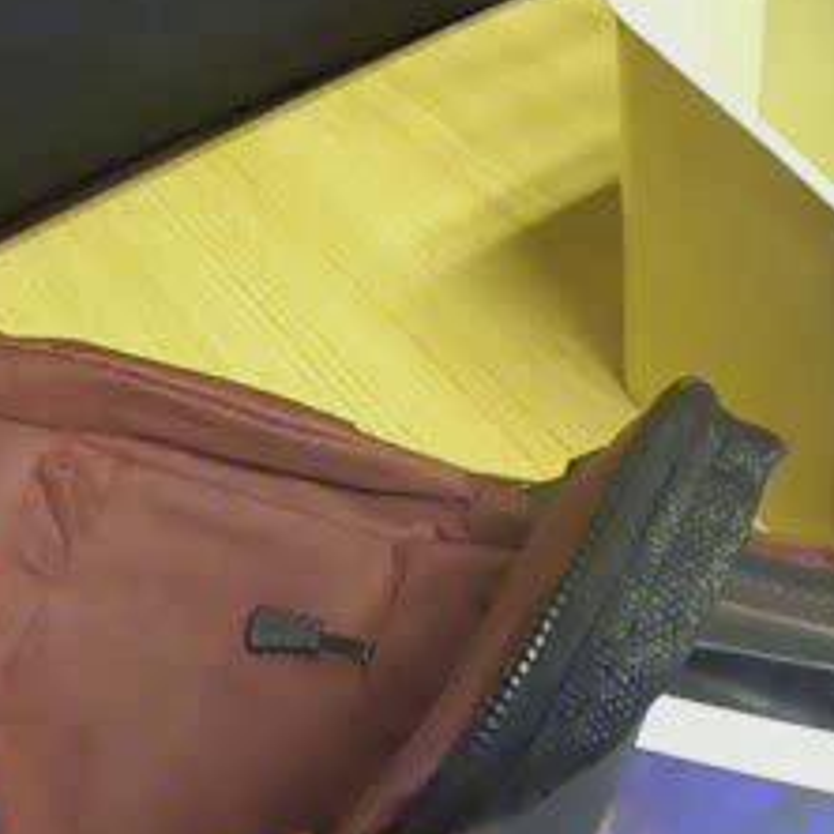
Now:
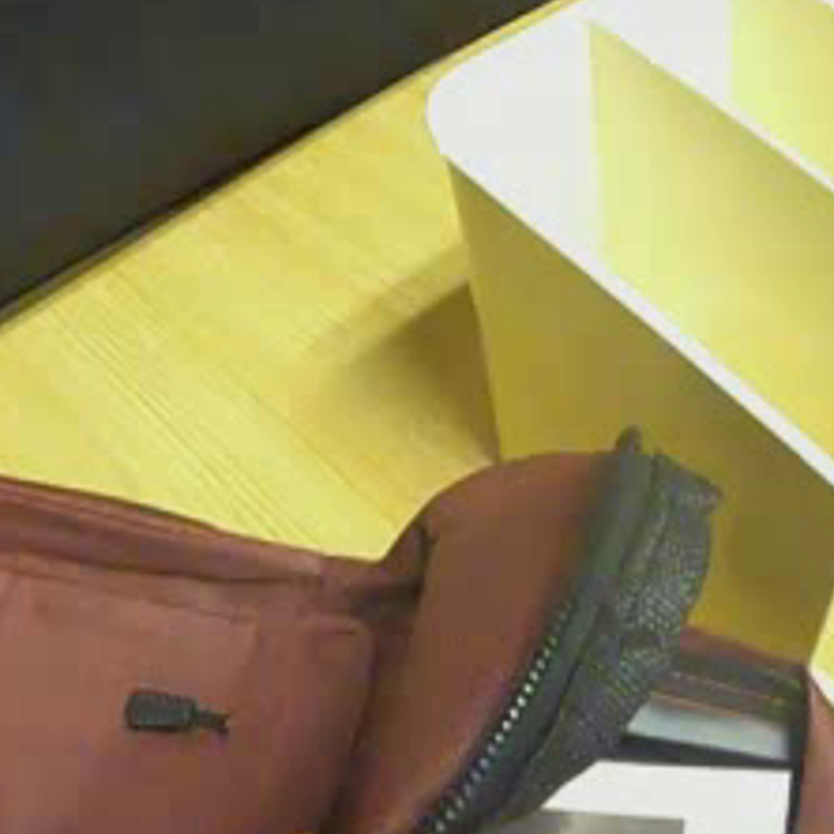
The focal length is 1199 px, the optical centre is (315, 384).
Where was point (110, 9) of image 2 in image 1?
out of view
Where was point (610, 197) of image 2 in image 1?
[779, 87]
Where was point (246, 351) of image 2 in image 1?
[353, 243]
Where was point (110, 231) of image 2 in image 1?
[221, 113]
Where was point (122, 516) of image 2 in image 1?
[226, 393]
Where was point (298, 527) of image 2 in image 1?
[401, 431]
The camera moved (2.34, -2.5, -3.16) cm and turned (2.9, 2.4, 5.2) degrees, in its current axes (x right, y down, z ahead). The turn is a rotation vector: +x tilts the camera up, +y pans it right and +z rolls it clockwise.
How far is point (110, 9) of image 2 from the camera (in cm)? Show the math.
Match in image 1: out of view, so can't triangulate
Depth by eye: about 48.8 cm
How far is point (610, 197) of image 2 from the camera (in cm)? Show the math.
Match in image 1: (779, 87)
Lens distortion: too large to triangulate
Depth by eye: about 44.8 cm
